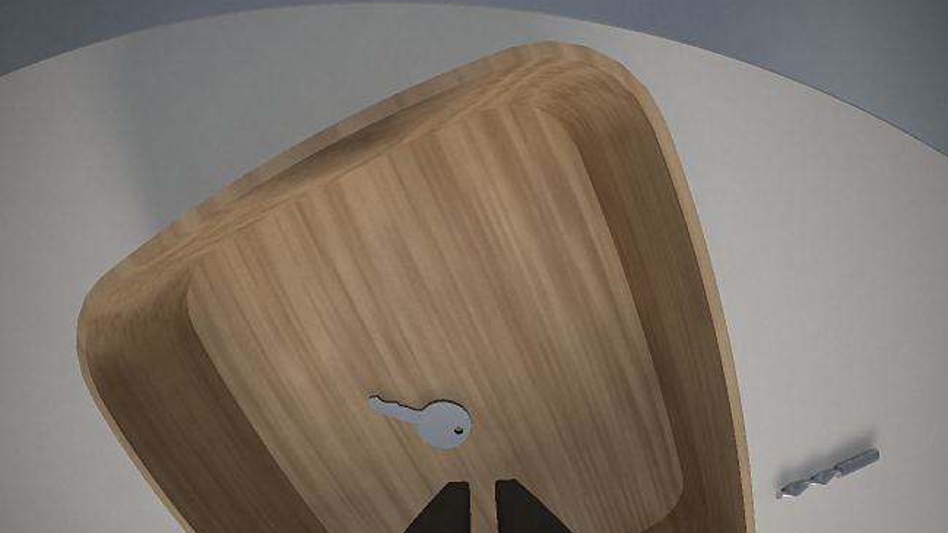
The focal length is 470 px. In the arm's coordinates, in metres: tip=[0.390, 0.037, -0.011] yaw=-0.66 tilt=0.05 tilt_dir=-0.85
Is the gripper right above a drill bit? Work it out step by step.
Drill bit: at (828, 472)
Going straight down, the gripper lands at: (469, 388)
Offset right in the picture ≈ 0.229 m
Offset up in the picture ≈ -0.084 m
Picture right, in the arm's axes = (cos(yaw), sin(yaw)) = (cos(-0.66), sin(-0.66)) = (0.790, -0.613)
Picture up, in the arm's axes = (-sin(yaw), cos(yaw)) = (0.613, 0.790)
Move = offset right * picture right + offset up * picture up = 0.229 * (0.790, -0.613) + (-0.084) * (0.613, 0.790) = (0.129, -0.207) m
Target = tip + move = (0.390, 0.037) + (0.129, -0.207) = (0.519, -0.170) m
Distance to move = sqrt(0.129^2 + (-0.207)^2) = 0.244 m
Lined up (within 0.02 m)? 0.244 >= 0.02, so no
